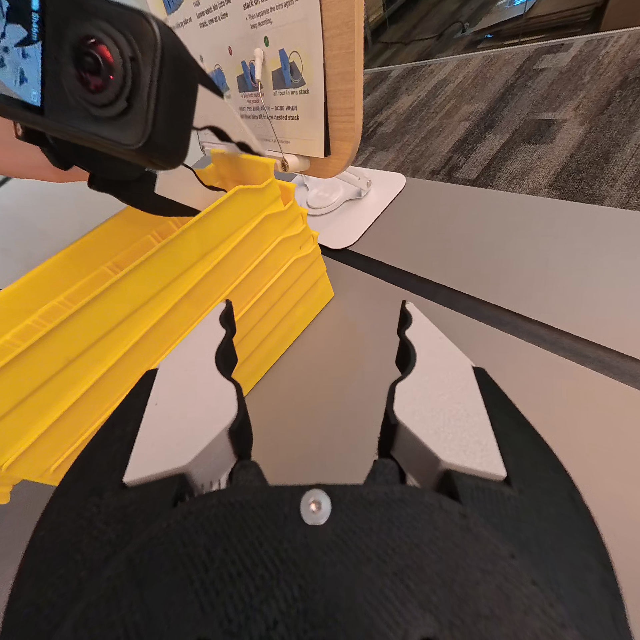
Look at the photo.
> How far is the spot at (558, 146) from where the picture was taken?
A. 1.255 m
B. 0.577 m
A
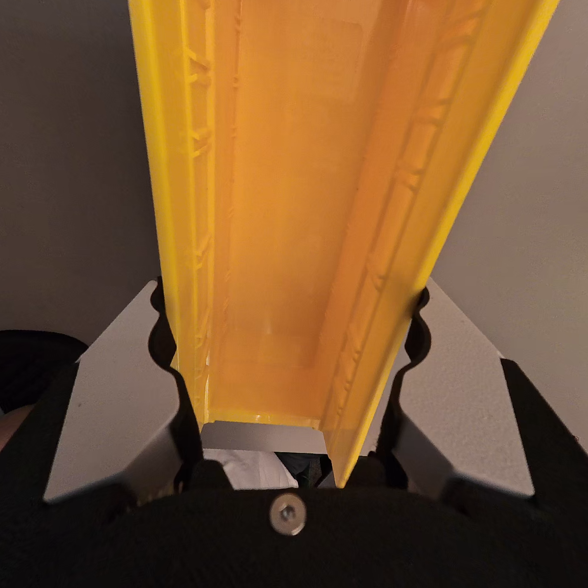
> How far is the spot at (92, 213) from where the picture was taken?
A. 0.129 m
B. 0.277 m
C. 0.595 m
B
